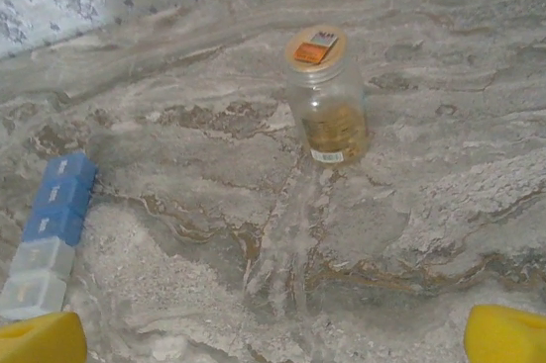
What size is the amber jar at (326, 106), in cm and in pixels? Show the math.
True span ≈ 9.4 cm
Endpoints: (321, 25), (331, 163)
Span in pixels = √((331 − 321)² + (163 − 25)²) = 138 px
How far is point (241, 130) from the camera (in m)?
0.341
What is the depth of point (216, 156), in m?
0.332
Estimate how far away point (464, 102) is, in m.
0.291
